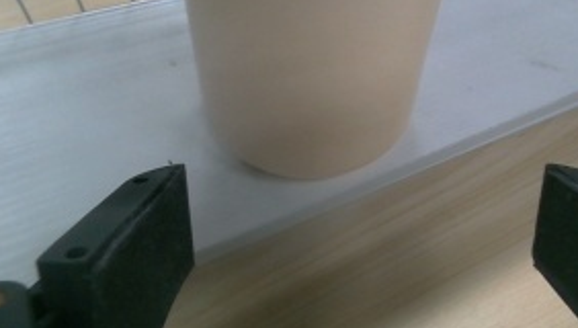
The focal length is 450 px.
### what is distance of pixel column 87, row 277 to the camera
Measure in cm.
6.5 centimeters

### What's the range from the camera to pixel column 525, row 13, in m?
0.239 meters

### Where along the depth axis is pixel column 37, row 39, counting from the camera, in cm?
21.9 centimeters

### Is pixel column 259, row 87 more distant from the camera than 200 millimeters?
no

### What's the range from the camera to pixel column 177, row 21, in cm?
23.0 centimeters

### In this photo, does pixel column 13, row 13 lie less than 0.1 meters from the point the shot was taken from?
no

